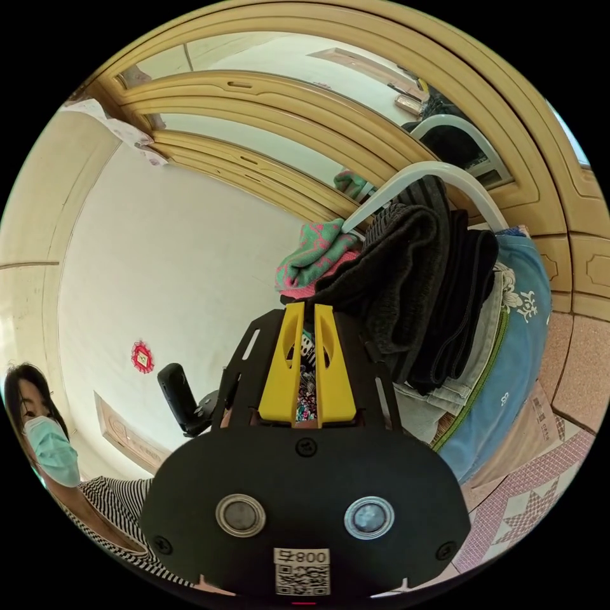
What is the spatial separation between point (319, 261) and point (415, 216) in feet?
1.255

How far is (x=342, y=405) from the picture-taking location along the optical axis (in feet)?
0.203

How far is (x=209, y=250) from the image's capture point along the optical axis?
88.1cm

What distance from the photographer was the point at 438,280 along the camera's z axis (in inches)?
6.37

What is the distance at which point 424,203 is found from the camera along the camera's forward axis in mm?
177

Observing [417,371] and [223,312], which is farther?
[223,312]

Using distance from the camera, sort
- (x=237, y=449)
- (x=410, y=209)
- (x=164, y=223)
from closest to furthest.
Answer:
(x=237, y=449), (x=410, y=209), (x=164, y=223)

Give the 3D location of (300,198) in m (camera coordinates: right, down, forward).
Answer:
(-0.031, -0.452, 0.644)

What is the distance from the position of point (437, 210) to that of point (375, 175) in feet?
1.047

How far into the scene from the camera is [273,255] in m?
0.942

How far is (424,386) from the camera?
0.194 m

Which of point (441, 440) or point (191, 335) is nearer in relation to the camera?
point (441, 440)

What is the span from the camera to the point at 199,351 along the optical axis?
0.921 m

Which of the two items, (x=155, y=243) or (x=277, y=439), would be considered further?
(x=155, y=243)

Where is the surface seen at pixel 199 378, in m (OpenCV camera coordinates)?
(-0.675, 0.427, 0.936)

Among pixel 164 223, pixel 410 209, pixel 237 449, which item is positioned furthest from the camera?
pixel 164 223

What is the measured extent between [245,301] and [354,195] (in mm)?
744

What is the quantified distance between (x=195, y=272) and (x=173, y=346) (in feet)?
1.547

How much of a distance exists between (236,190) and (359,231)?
80.5cm

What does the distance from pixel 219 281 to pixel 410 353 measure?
0.972 meters

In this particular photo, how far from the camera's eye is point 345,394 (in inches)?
2.58

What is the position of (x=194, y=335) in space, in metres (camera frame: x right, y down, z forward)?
(-0.663, 0.153, 0.907)

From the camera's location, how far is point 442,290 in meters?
0.174
